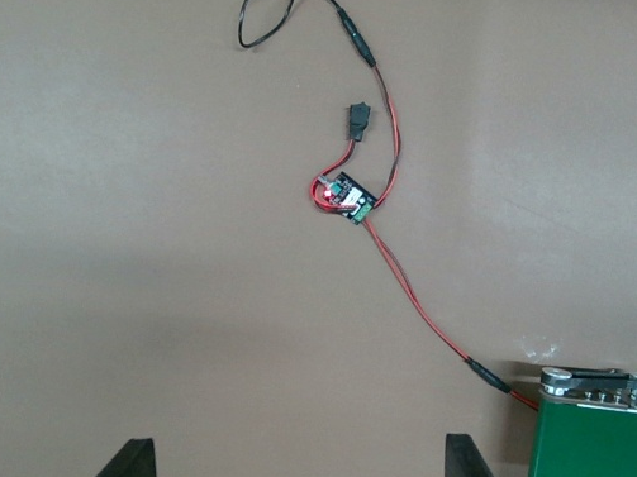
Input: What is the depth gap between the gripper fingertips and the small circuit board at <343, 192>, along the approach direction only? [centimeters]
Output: 36.2
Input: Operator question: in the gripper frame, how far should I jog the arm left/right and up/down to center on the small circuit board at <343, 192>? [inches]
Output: 0.8 to the right, 4.1 up
